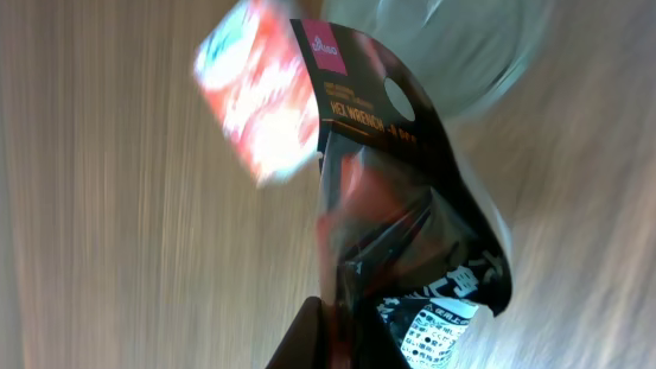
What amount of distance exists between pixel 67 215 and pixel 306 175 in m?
0.274

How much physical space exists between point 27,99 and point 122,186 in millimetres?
161

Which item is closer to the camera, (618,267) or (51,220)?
(618,267)

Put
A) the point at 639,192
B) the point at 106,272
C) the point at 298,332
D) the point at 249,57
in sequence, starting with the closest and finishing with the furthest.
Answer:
the point at 298,332 → the point at 639,192 → the point at 249,57 → the point at 106,272

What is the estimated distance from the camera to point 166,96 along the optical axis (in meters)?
0.261

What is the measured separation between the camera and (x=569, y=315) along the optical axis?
0.150 meters

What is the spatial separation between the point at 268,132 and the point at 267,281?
0.334 ft

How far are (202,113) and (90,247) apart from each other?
19.0 centimetres

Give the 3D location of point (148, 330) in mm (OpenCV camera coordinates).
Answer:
(-142, 116, 313)

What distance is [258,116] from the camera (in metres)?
0.176

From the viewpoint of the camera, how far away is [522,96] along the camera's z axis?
0.483 feet

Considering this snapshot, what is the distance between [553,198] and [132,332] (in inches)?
13.00

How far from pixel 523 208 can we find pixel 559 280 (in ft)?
0.103

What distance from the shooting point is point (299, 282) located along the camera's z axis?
0.221m

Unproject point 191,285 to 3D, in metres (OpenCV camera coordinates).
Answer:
(-0.096, 0.071, 0.275)

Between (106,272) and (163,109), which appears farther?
(106,272)

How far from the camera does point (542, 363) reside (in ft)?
0.518

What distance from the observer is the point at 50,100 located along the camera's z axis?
34.4 centimetres

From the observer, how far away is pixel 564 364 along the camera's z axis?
15.3cm

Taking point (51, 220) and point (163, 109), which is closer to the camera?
point (163, 109)

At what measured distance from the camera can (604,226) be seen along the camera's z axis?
0.458ft

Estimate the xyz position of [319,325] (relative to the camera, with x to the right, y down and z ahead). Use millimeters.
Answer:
(-2, 28, 78)

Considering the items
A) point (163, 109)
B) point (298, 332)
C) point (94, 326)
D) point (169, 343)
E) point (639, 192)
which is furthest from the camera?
point (94, 326)
